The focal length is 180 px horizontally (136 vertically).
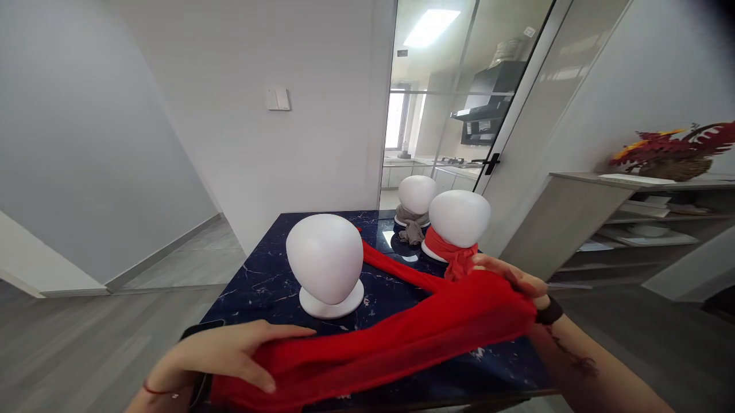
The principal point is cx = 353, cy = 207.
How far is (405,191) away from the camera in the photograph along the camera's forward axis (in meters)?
0.756

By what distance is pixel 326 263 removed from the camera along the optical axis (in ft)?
1.045

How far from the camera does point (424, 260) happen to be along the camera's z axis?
0.584 meters

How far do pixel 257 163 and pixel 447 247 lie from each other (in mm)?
833

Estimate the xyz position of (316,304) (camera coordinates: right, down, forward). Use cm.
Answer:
(-8.5, 29.9, 41.2)

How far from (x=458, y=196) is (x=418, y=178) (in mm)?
235

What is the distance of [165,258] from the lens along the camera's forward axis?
1582mm

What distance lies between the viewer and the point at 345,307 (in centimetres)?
41.0

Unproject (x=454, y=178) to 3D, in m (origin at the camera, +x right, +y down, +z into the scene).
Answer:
(1.266, -0.471, 2.227)

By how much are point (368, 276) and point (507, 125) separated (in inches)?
51.80

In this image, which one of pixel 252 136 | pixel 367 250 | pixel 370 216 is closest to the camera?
pixel 367 250

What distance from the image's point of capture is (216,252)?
178.1 cm

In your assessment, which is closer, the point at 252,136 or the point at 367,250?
the point at 367,250

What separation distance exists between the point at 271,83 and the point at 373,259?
34.57 inches

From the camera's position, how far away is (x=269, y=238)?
2.411 ft

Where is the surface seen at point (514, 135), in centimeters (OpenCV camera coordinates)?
(93.9, -54.9, 103.1)

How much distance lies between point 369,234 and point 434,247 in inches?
9.73

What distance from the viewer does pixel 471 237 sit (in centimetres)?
49.0

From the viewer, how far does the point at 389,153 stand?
10.770 ft

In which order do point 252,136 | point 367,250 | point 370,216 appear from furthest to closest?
point 370,216 > point 252,136 > point 367,250

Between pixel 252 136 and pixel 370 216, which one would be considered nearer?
pixel 252 136

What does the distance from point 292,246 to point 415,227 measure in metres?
0.521
